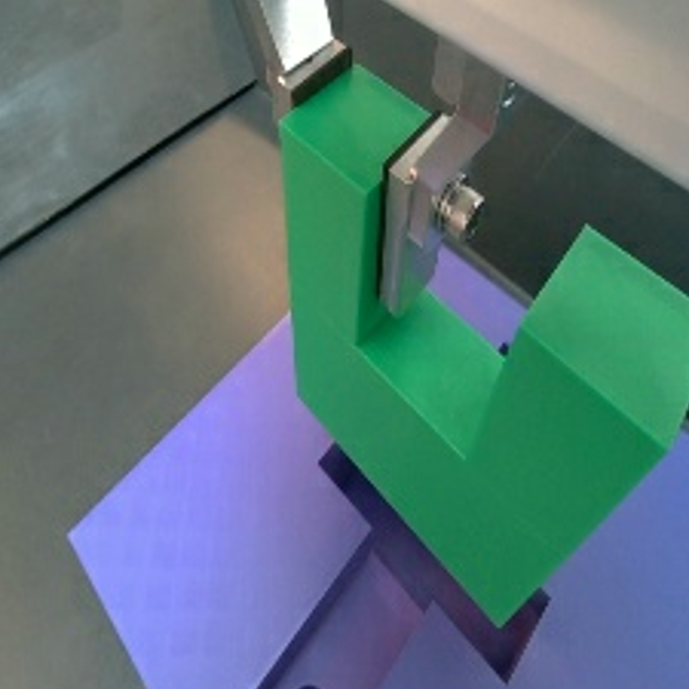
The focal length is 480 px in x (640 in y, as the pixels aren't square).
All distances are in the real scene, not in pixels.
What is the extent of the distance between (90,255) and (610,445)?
15.00 inches

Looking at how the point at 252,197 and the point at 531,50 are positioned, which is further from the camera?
the point at 252,197

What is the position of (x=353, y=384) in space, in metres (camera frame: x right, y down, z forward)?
(0.003, 0.010, 0.157)

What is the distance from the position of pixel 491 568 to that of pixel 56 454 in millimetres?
265

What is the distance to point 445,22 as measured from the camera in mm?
77

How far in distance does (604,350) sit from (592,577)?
0.462ft

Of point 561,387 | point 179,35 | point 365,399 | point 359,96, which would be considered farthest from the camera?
point 179,35

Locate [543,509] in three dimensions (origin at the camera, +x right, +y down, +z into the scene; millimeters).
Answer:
(48, 30, 116)

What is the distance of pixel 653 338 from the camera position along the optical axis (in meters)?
0.096

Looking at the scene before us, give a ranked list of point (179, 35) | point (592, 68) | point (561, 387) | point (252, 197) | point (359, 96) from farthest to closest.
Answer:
point (179, 35)
point (252, 197)
point (359, 96)
point (561, 387)
point (592, 68)

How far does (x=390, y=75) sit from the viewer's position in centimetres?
37.9

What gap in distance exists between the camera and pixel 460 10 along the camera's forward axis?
0.074 m

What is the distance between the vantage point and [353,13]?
383 millimetres

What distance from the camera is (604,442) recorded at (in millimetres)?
94

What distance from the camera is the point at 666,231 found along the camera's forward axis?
11.13 inches

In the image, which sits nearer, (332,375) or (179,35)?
(332,375)

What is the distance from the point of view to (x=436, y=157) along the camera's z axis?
0.111 metres

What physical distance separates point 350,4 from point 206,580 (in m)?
0.339

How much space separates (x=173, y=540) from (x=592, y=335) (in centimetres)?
18.3

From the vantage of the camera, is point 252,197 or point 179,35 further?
point 179,35

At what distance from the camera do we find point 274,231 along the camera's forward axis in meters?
0.381

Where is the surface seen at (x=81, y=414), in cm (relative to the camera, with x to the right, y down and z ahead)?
(-17.0, 3.4, 30.4)

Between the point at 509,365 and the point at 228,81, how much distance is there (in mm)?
436
